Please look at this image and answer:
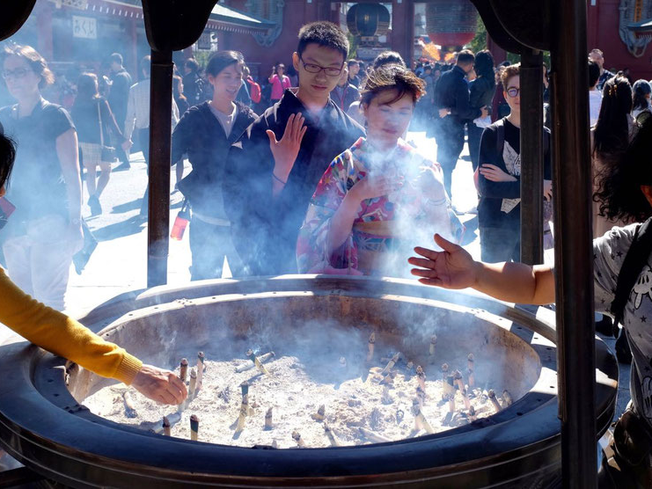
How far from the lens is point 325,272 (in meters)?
2.83

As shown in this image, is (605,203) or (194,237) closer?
(605,203)

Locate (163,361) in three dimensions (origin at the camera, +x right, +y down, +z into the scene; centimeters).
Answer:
(-54, 38, 247)

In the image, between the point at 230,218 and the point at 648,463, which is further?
the point at 230,218

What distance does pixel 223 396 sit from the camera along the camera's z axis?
230 centimetres

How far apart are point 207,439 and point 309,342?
0.69 meters

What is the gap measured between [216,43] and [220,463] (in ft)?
67.3

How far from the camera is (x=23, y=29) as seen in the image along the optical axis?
1145cm

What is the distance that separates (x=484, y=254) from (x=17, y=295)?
3.22 metres

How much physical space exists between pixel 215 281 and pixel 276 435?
0.75 m

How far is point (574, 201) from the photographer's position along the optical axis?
47.5 inches

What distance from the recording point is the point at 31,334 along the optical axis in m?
1.72

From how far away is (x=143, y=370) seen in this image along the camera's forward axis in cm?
176

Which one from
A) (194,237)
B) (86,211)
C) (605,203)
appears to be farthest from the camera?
(86,211)

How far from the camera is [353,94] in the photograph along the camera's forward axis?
32.0 ft

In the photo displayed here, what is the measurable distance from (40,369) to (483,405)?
1.25 metres

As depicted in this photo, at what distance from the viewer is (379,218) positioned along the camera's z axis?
107 inches

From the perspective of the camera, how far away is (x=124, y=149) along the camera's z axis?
10605 millimetres

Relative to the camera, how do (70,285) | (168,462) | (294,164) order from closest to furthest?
1. (168,462)
2. (294,164)
3. (70,285)

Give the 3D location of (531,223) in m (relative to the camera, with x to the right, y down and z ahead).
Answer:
(0.62, -0.06, 2.30)

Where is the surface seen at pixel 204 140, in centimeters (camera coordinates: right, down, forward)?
(-64, -55, 397)

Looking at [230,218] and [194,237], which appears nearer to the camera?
[230,218]

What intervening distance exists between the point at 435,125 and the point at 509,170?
17.6 ft
